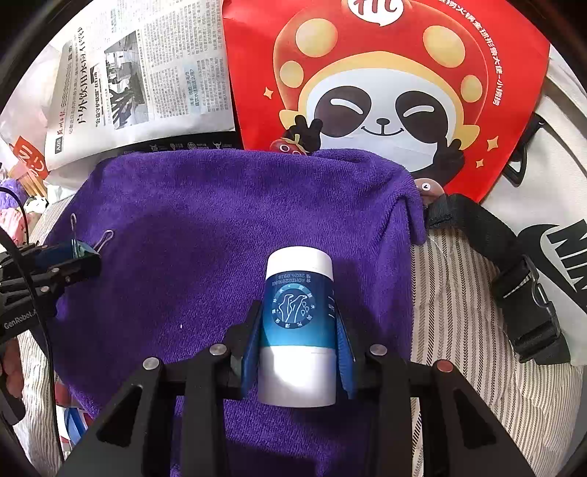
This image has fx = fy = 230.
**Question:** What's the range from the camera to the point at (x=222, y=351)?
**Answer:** 0.071 m

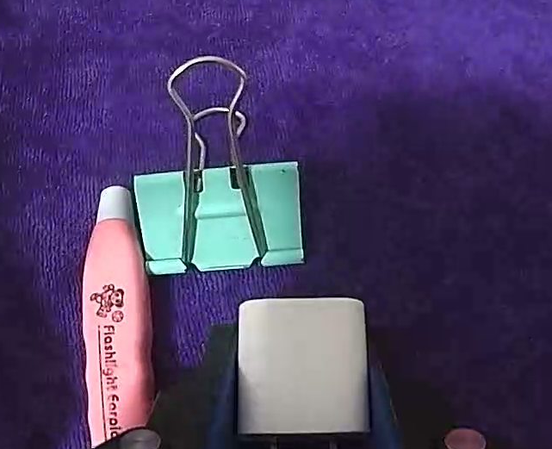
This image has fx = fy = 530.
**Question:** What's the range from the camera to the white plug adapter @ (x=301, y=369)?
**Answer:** 0.103 m

